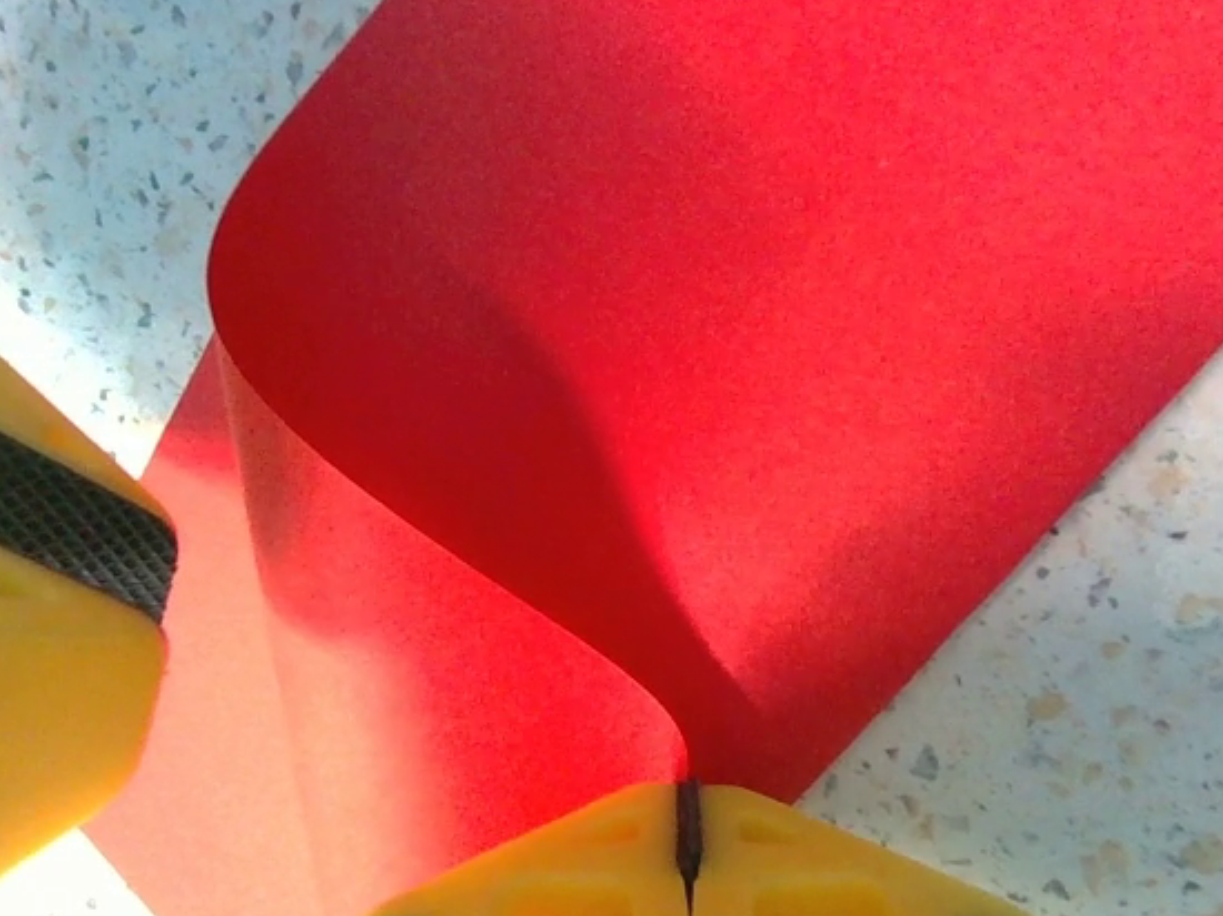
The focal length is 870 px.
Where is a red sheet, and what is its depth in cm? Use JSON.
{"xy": [688, 321], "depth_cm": 9.3}
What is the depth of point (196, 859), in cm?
13.1
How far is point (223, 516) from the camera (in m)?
0.120
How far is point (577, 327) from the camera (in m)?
0.098
